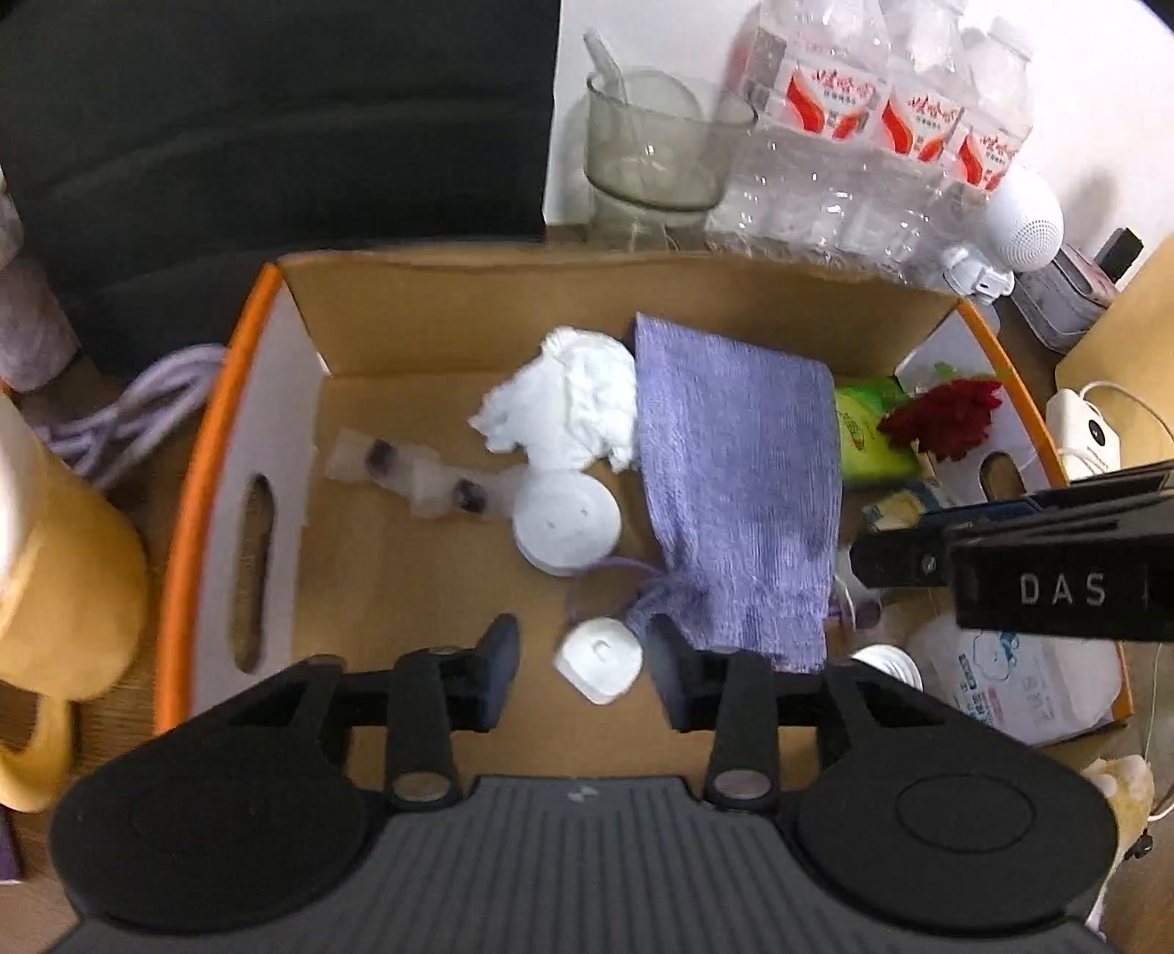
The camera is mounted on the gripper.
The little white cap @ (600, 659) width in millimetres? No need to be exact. About 29mm
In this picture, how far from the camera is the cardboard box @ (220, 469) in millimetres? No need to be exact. About 137mm
